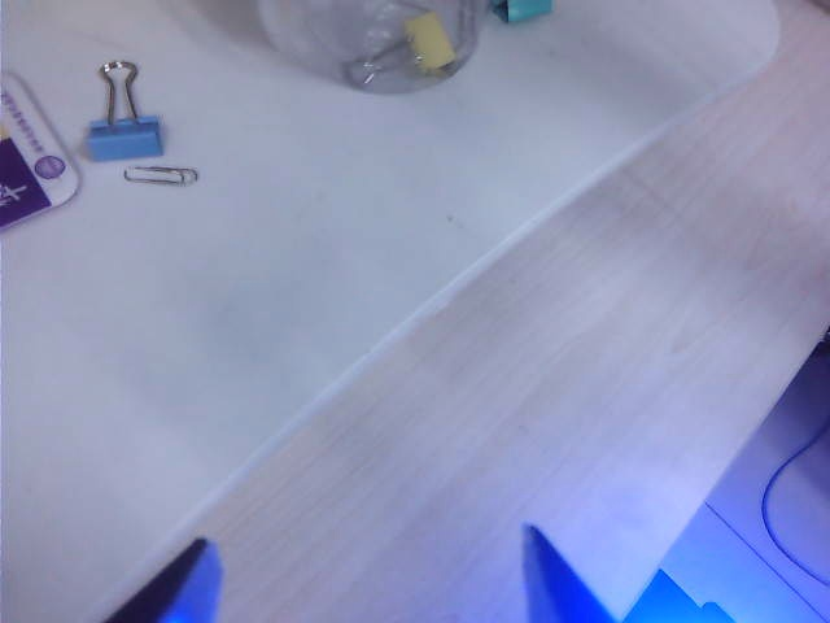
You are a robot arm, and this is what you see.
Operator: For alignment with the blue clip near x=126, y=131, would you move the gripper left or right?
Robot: Pretty sure it's left.
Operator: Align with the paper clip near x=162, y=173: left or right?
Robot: Confirmed: left.
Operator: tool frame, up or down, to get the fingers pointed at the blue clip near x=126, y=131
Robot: Move up.
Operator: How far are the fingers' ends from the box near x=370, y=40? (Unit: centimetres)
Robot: Around 25.0 cm to the box near x=370, y=40.
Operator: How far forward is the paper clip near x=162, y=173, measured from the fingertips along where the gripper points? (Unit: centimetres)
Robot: 17.1 cm in the pointing direction.
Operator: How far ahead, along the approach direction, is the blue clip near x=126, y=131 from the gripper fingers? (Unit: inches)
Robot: 6.9 in.
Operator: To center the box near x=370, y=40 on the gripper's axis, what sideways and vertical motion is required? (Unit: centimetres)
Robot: It's 2.0 cm left and 5.6 cm up.
